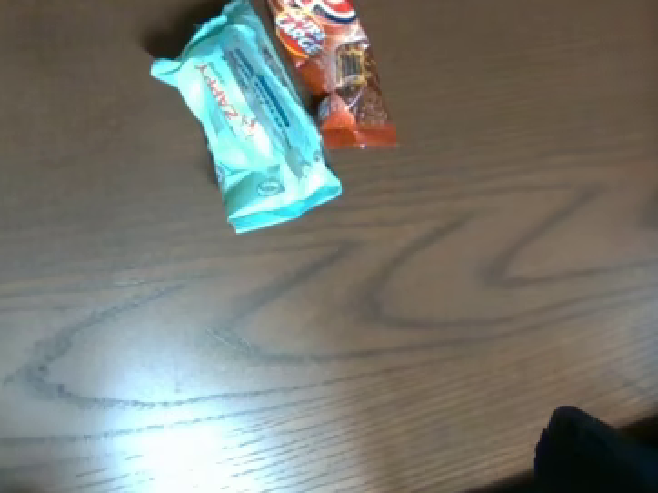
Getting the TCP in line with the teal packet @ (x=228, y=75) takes 0.6 inches to the left and 0.4 inches up.
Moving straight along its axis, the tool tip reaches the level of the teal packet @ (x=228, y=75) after 9.3 inches.
